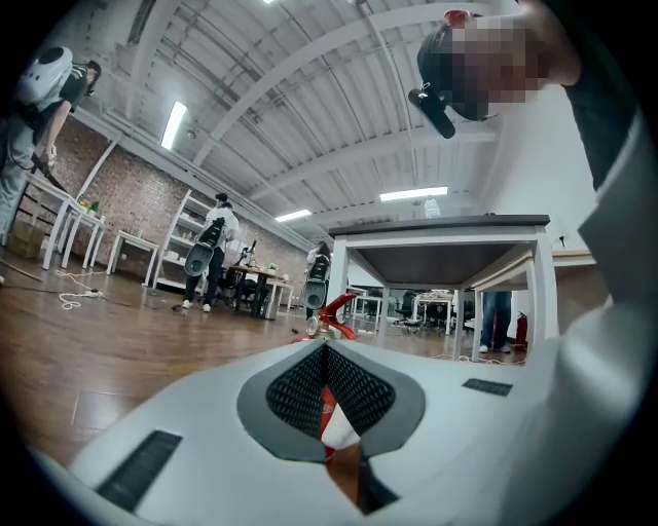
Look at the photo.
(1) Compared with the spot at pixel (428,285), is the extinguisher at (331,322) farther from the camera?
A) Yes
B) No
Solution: B
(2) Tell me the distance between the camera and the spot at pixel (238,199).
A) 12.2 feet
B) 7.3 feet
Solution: A
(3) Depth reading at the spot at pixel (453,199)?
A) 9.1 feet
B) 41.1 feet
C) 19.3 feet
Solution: A
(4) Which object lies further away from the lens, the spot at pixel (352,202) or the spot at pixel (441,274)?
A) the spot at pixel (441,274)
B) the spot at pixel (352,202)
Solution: B
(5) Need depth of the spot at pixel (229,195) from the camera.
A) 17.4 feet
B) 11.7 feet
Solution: B
